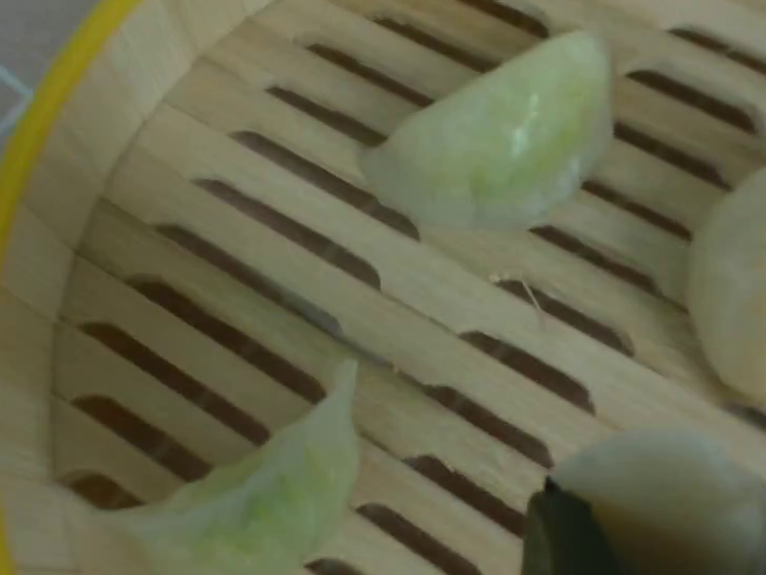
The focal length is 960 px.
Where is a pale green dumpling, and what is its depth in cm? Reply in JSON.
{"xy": [494, 153], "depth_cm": 18.7}
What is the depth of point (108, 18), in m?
0.186
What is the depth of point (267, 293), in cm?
19.7
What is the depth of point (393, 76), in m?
0.208
